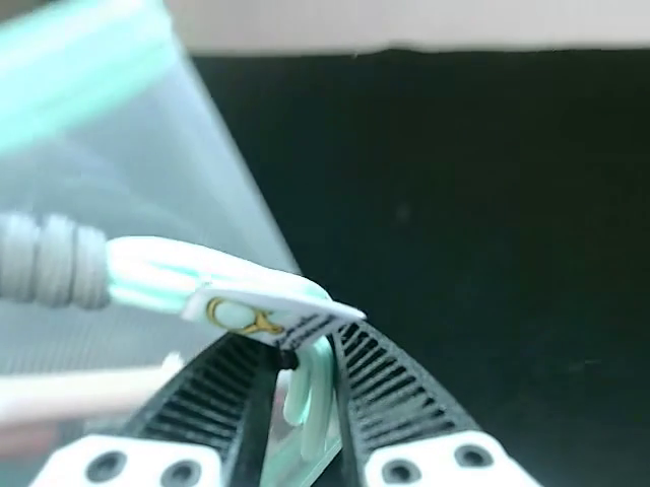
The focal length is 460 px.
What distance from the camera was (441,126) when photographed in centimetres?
39.4

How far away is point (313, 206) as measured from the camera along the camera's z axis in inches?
15.33

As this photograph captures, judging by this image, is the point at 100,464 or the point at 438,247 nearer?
the point at 100,464

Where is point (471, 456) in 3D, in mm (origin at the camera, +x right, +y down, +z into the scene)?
(25, 36, 77)

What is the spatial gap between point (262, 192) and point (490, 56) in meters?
0.248

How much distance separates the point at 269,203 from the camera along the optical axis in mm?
413

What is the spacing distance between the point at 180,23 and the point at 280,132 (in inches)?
11.92

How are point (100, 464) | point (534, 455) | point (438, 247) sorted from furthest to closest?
1. point (438, 247)
2. point (534, 455)
3. point (100, 464)

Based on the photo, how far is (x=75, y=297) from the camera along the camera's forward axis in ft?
0.301

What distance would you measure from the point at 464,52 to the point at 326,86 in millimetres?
146

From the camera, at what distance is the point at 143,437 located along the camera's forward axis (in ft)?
0.263

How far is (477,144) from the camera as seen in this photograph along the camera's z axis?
36.2 centimetres

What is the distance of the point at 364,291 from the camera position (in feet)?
1.017

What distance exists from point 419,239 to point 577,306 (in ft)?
0.346

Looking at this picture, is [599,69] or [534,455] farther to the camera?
[599,69]

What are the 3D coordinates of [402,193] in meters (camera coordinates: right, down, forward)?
(0.063, -0.034, 0.359)

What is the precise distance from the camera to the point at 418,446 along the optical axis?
76 mm

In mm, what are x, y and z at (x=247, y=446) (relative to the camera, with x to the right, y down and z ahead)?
(-14, 40, 88)

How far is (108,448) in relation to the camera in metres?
0.074

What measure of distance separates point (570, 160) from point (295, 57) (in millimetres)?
374

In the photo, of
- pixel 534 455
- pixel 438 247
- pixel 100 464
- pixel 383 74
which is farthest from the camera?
pixel 383 74

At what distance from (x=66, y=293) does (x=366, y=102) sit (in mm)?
408
